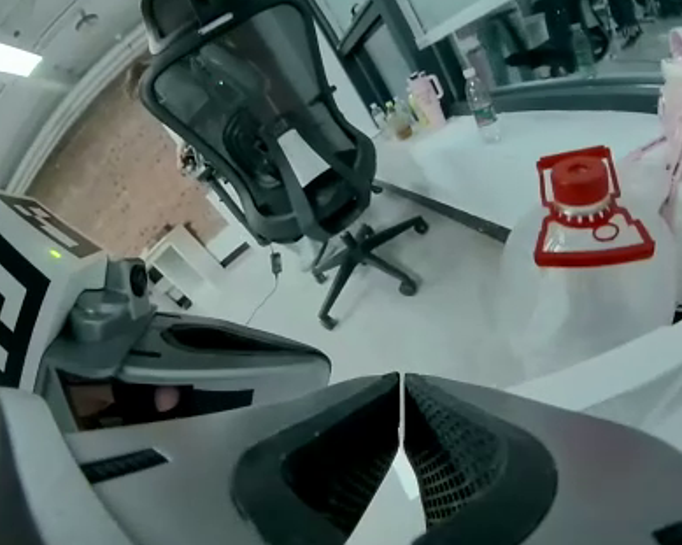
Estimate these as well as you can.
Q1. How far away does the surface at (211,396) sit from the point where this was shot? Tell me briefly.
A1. Roughly 10.9 cm from the viewpoint.

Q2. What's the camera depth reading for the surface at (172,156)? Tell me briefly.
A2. Roughly 267.4 cm from the viewpoint.

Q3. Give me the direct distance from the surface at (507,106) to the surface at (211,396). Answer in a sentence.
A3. They're about 112.8 cm apart.

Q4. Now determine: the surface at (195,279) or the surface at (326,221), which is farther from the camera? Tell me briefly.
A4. the surface at (195,279)

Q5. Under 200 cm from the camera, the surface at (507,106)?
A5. yep

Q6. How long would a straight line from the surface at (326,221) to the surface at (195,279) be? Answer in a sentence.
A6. My estimate is 251.7 cm.

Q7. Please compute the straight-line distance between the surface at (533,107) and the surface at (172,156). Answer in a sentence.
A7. They're about 332.2 cm apart.

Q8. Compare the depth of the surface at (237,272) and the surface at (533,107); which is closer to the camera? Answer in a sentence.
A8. The surface at (533,107) is in front.

